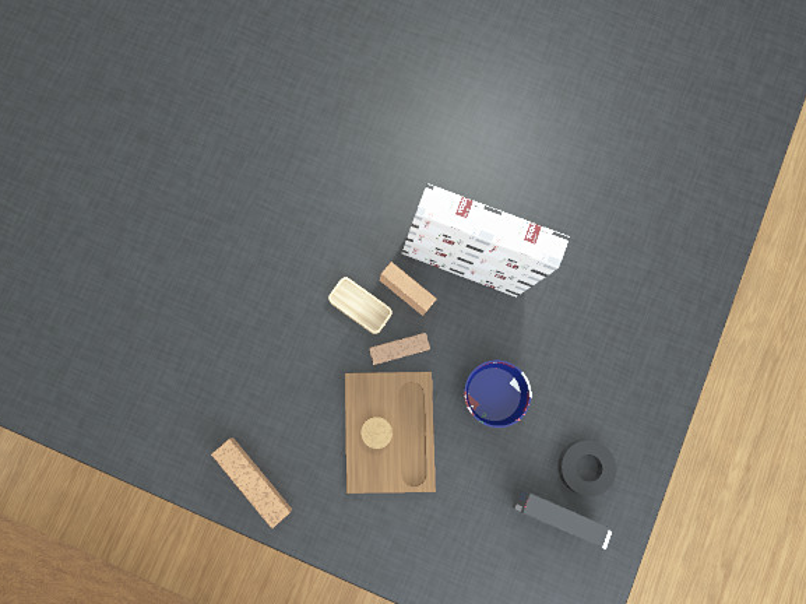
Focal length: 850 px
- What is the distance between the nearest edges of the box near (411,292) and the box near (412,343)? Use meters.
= 0.022
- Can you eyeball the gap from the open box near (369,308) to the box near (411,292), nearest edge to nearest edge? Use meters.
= 0.020
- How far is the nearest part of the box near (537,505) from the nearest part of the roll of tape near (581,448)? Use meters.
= 0.022
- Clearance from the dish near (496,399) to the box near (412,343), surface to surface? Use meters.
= 0.057
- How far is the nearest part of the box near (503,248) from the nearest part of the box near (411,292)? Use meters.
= 0.025
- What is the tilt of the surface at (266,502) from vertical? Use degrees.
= 90
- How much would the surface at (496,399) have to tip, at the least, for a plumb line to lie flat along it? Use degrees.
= 90
